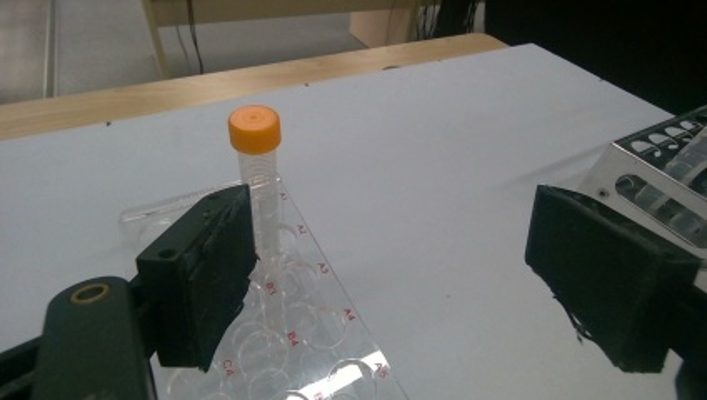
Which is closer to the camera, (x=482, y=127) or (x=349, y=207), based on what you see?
(x=349, y=207)

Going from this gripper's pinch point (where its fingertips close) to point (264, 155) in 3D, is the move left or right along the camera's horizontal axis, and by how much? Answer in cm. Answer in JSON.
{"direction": "left", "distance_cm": 4.7}

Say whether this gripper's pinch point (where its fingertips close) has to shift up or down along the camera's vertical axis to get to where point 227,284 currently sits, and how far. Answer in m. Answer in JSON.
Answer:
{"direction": "down", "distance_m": 0.017}

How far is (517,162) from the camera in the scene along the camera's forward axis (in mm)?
349

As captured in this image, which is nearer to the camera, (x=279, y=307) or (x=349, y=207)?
(x=279, y=307)

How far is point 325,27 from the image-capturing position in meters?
2.341

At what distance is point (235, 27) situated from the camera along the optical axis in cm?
220.6

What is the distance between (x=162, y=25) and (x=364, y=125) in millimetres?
1321

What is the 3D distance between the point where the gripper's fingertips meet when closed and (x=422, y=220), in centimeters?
17.6

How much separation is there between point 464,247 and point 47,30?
2.619 metres

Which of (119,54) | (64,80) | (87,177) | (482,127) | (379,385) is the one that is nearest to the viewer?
(379,385)

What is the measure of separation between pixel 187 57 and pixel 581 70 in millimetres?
1777

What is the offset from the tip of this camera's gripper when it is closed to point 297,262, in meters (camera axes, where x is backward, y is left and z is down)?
(-0.051, 0.035, 0.026)

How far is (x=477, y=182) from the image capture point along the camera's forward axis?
32.2 centimetres

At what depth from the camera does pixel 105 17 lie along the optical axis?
2.165 metres

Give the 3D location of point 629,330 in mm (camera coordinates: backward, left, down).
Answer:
(-68, -53, 25)

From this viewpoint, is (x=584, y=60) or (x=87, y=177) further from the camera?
(x=584, y=60)

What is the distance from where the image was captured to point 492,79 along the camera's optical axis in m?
0.473

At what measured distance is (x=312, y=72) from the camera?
477 mm

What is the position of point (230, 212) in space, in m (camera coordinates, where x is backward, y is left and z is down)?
(-0.084, 0.029, 0.003)

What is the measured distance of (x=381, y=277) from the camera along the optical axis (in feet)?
0.795

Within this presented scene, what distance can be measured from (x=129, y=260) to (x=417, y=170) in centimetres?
23.2

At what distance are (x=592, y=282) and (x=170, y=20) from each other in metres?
1.574

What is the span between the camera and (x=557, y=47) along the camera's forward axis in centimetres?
114.6

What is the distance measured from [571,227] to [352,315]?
9.2 centimetres

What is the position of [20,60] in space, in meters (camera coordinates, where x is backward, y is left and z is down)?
(-1.708, 1.577, -0.663)

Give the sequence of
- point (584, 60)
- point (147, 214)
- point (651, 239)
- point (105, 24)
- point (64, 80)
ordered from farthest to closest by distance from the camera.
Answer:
point (105, 24) → point (64, 80) → point (584, 60) → point (147, 214) → point (651, 239)
